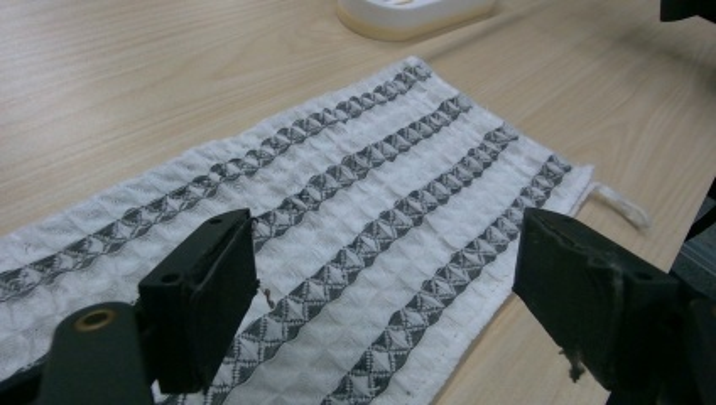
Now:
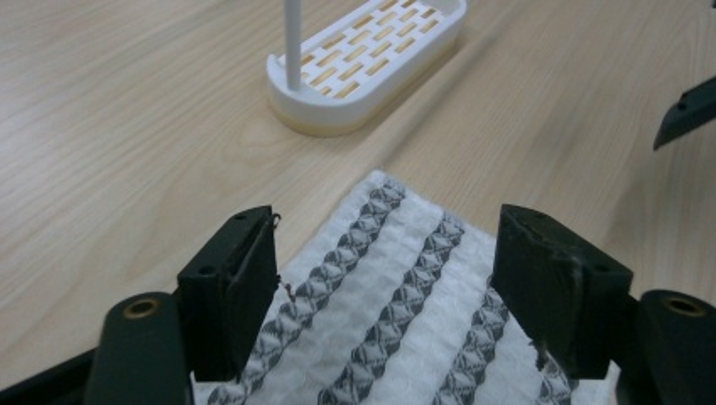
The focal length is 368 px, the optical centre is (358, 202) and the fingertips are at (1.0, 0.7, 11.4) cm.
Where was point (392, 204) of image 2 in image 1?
[420, 78]
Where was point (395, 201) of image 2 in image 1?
[423, 77]
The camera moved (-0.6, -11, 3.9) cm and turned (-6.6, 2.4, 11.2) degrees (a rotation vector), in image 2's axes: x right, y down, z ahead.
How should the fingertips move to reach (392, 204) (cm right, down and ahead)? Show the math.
In image 1: (420, 78)
Lens distortion: small
With the camera's turn undone = (420, 78) rotated by (6.6, -2.4, -11.2) degrees = (376, 21)
Shift in y = 21 - 204 = -183 px
Pixels from centre = 21 - 202 = -181 px
Depth = (focal length * move down - pixels from centre * move ahead) / shift = (368 * (-11) - (-181) * 3.9) / (-183) = (-4048 - (-705.9)) / (-183) = -3342.1 / (-183) = 18.3 cm
Right of the camera = (x - centre x) * depth / focal length = (392 - 358) * 18.3 / 368 = 1.7 cm
Down from the camera = (y - centre y) * depth / focal length = (204 - 202) * 18.3 / 368 = 0.1 cm
From the fingertips = (right, down, depth) - fingertips = (1.7, 0.1, 18.3) - (1.0, 0.7, 11.4) = (0.7, -0.6, 6.9) cm
Between the fingers? no
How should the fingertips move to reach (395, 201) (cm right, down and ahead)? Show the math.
In image 1: (423, 77)
Lens distortion: small
With the camera's turn undone = (423, 77) rotated by (6.6, -2.4, -11.2) degrees = (379, 19)
Shift in y = 19 - 201 = -182 px
Pixels from centre = 19 - 202 = -183 px
Depth = (focal length * move down - pixels from centre * move ahead) / shift = (368 * (-11) - (-183) * 3.9) / (-182) = (-4048 - (-713.7)) / (-182) = -3334.3 / (-182) = 18.3 cm
Right of the camera = (x - centre x) * depth / focal length = (395 - 358) * 18.3 / 368 = 1.8 cm
Down from the camera = (y - centre y) * depth / focal length = (201 - 202) * 18.3 / 368 = 0.0 cm
From the fingertips = (right, down, depth) - fingertips = (1.8, 0.0, 18.3) - (1.0, 0.7, 11.4) = (0.8, -0.7, 6.9) cm
Between the fingers? no
